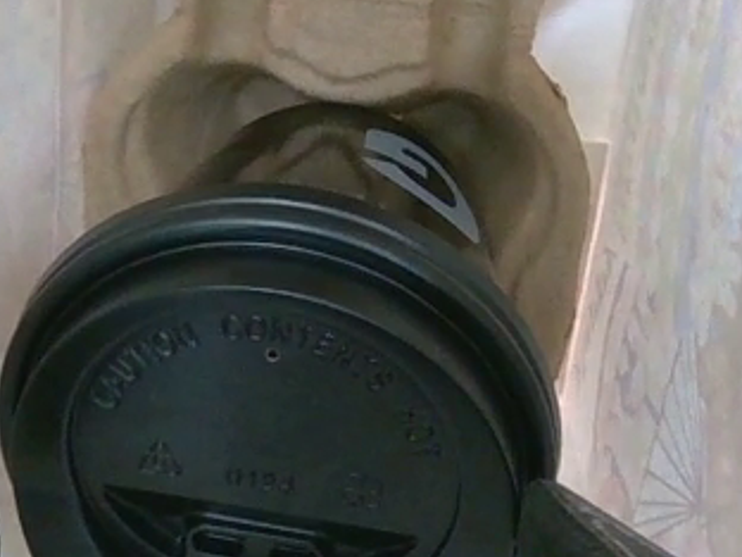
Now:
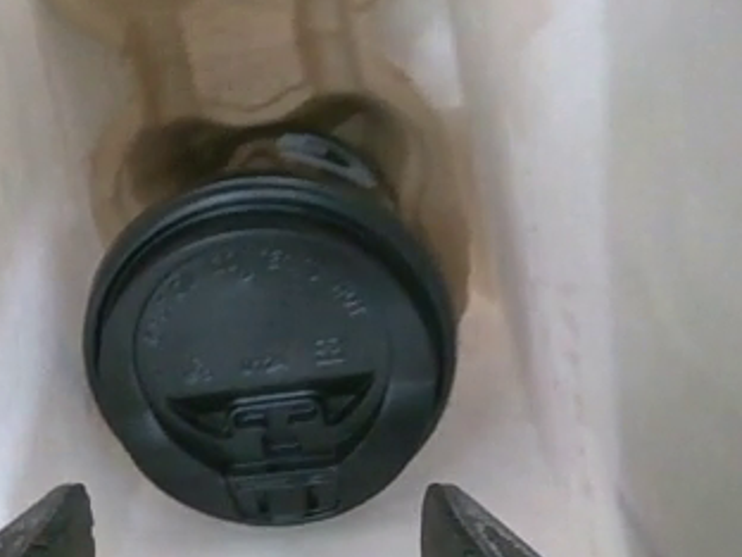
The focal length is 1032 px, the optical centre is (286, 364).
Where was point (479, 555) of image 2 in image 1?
on the gripper
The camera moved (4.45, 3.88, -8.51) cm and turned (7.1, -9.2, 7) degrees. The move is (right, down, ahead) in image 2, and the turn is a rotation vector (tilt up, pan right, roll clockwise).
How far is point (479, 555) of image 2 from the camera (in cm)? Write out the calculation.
Match in image 1: it moves with the camera, so can't triangulate
Estimated depth: about 11.4 cm
